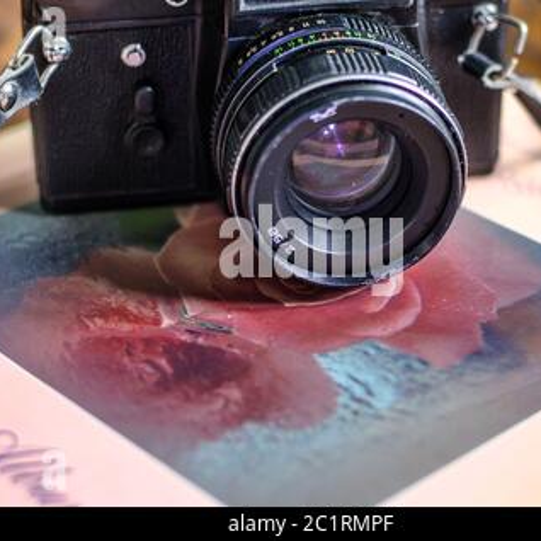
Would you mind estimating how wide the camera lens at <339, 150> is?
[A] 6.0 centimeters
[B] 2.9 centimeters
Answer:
[A]
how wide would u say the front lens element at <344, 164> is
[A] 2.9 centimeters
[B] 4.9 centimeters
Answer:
[A]
